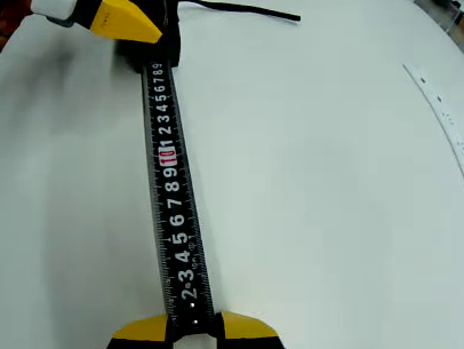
Looking at the picture, what's the actual width of the tape measure at column 183, row 267?
Options: 2cm | 6cm | 1cm | 4cm
2cm
